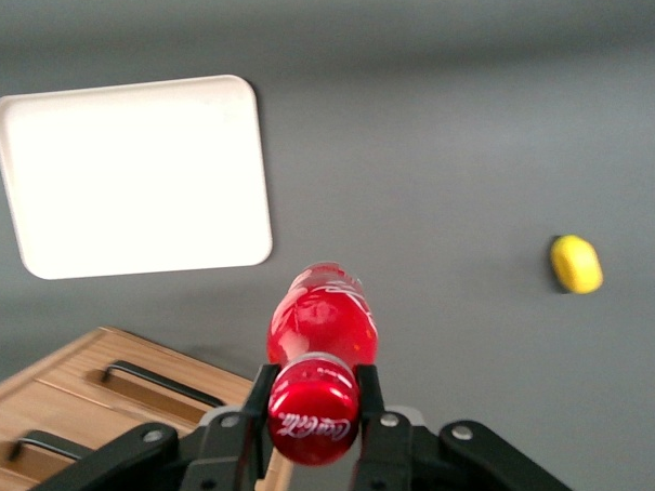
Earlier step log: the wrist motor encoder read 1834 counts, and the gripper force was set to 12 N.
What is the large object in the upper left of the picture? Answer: A white rectangular tray
How far is pixel (x=309, y=235) away from the red cap at (x=314, y=411)? Answer: 19.5 in
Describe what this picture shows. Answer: A black robot gripper is at a red Coca-Cola bottle above a grey surface, with a white tray, a small yellow object and a wooden cabinet with black handles nearby.
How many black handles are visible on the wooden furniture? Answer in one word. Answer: Two
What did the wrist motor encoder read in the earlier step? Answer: The wrist motor encoder read 1834 counts.
